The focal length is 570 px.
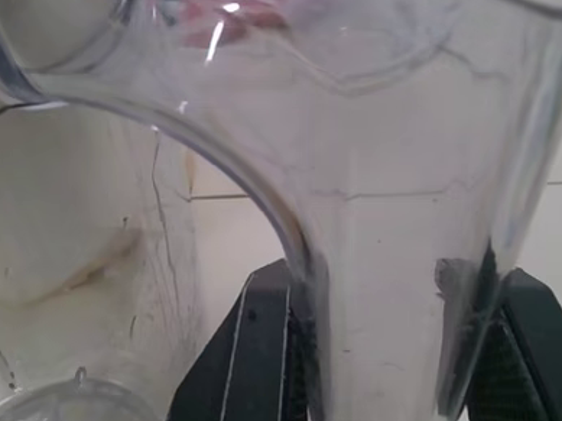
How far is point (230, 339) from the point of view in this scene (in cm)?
6.9

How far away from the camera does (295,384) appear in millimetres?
66

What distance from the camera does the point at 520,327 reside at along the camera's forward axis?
68 millimetres

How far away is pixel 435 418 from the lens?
3.10 inches

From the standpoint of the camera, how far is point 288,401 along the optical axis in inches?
2.46

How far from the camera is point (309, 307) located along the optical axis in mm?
76

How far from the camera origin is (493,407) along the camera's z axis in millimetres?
71

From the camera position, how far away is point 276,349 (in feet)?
0.221

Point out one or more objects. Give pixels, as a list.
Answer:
- clear side handle (393, 264)
